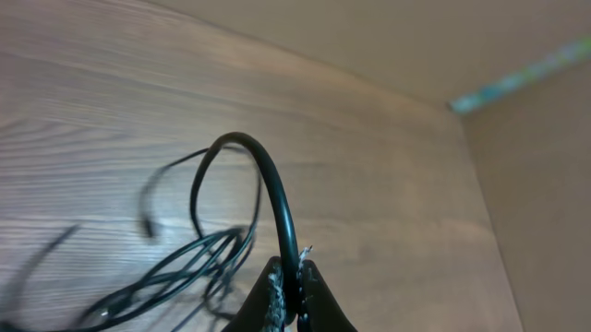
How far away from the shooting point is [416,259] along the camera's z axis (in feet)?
2.153

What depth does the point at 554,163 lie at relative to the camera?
0.779 meters

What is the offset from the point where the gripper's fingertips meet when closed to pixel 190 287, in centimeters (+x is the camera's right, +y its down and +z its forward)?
(-14.3, 13.0, 31.0)

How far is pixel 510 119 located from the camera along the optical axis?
0.880 meters

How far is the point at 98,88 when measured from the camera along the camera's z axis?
42.6 cm

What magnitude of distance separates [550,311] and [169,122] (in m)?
0.984

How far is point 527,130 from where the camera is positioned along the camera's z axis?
83.8 centimetres

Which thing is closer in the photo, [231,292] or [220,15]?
[231,292]

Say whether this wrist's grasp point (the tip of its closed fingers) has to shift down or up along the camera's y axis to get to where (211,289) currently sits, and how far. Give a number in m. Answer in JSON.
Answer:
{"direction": "down", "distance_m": 0.138}

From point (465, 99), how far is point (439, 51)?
306mm

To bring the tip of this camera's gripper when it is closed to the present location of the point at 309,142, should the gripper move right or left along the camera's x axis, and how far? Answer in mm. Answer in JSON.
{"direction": "right", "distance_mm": 27}

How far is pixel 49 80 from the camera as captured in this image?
1.300ft

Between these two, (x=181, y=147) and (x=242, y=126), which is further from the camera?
(x=242, y=126)

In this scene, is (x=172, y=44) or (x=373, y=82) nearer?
(x=172, y=44)

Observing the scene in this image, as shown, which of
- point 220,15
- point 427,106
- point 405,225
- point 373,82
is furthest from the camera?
point 427,106

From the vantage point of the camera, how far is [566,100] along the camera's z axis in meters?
0.775

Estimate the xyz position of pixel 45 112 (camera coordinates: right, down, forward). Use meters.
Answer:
(-0.323, -0.069, 0.382)

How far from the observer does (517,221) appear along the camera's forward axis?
829mm

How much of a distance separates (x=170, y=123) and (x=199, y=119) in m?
0.046

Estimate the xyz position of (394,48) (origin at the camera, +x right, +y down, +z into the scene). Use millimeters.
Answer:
(227, -273, 690)

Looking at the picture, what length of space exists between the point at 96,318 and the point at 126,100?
292 millimetres

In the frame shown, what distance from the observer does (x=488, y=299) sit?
751mm

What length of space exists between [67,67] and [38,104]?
68 mm

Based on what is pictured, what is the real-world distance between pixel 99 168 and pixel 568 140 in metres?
1.029

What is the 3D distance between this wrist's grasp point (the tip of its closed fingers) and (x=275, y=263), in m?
0.012

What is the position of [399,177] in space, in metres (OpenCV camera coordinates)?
(0.247, 0.026, 0.720)

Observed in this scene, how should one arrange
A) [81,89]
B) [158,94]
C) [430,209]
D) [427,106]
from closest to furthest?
[81,89], [158,94], [430,209], [427,106]
